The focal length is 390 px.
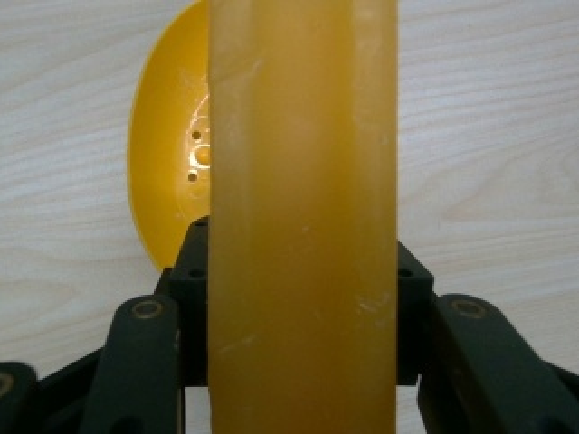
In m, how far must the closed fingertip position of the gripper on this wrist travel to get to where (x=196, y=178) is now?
0.087

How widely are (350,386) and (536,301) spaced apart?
206mm

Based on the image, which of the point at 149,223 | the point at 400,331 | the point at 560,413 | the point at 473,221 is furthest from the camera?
the point at 473,221

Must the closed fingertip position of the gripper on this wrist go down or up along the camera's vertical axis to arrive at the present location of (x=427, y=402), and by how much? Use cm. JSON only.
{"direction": "down", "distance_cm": 2.9}

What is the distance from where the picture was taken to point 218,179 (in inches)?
2.63

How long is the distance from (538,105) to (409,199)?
0.095 metres

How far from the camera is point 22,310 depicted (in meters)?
0.190

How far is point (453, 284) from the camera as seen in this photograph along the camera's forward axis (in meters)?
0.224

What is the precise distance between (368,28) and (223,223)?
0.133ft

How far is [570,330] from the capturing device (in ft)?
0.762

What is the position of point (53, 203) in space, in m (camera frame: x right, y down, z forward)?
(-0.126, -0.007, 0.196)

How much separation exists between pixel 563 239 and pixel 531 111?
7.5 cm

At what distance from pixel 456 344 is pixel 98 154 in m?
0.195

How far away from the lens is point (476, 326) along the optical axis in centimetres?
7.0

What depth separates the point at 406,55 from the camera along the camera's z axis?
231mm

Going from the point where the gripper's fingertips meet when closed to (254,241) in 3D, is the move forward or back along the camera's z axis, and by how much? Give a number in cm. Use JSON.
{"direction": "back", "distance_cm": 4.8}

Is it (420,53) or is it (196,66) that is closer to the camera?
(196,66)

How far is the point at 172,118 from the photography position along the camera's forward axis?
172mm

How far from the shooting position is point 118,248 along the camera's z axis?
199mm

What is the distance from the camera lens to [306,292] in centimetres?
6.6

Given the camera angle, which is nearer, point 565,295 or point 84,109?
point 84,109

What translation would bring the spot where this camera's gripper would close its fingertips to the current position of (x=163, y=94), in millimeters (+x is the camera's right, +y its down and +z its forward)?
(-54, -60, 52)

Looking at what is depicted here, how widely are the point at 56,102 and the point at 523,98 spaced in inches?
10.35

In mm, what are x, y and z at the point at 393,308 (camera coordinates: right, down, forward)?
(18, 16, 71)

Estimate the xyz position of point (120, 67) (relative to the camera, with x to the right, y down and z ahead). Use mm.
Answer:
(-93, -82, 206)

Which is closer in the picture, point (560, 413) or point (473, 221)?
point (560, 413)

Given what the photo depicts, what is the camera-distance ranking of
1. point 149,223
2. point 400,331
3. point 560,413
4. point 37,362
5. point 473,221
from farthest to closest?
point 473,221 > point 37,362 > point 149,223 > point 400,331 > point 560,413
